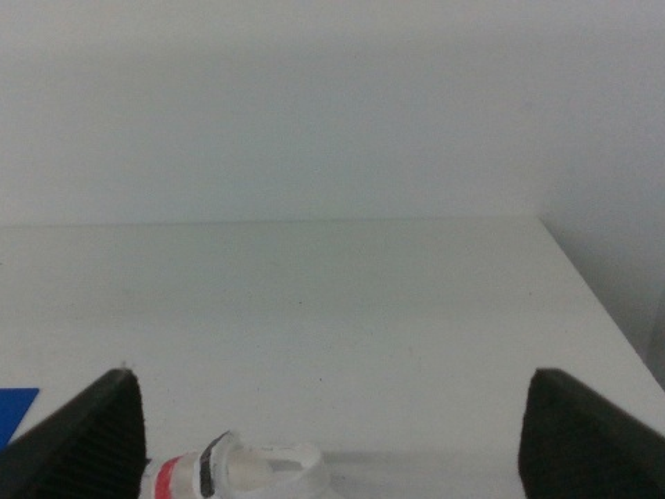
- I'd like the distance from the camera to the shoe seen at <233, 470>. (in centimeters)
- The depth is 26.9 cm.
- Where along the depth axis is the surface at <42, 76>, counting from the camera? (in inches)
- The depth is 22.8 in.
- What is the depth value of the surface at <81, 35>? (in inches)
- Approximately 22.1 in.
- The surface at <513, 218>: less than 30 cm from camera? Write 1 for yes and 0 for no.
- 0
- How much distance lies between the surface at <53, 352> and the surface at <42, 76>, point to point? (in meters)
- About 0.284 m, straight-line.
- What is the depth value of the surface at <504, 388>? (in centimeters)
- Close to 40.5 cm.
